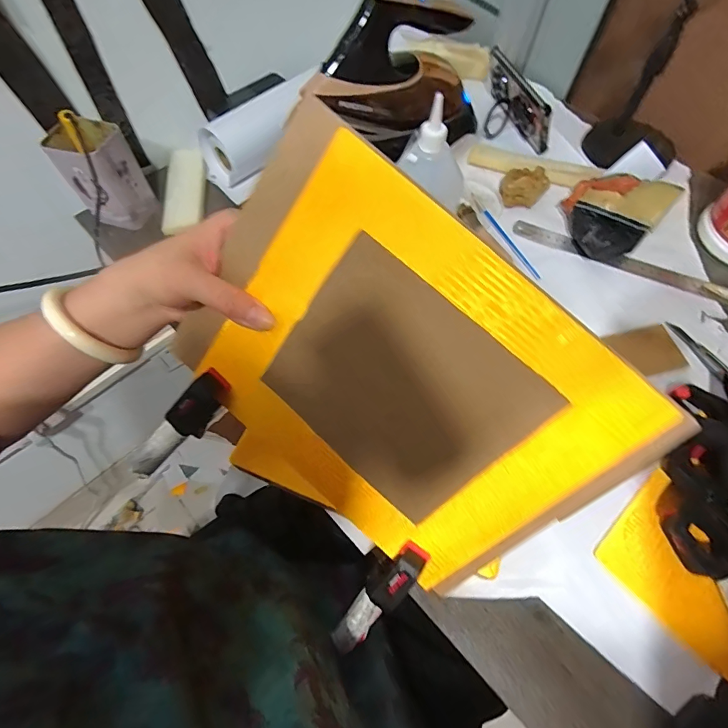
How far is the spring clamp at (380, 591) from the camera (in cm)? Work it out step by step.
Endpoints: (419, 547), (336, 648)
Actual span ≈ 9.6 cm
Span in pixels = sqrt((419 - 336)^2 + (648 - 547)^2) = 131 px
Focal length ≈ 420 px
Depth = focal length * actual span / span in pixels = 420 * 9.6 / 131 = 30.8 cm
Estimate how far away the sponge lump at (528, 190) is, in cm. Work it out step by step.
Endpoints: (499, 185), (550, 185)
Actual span ≈ 6.8 cm
Span in pixels = 550 - 499 = 51 px
Depth = focal length * actual span / span in pixels = 420 * 6.8 / 51 = 56.0 cm
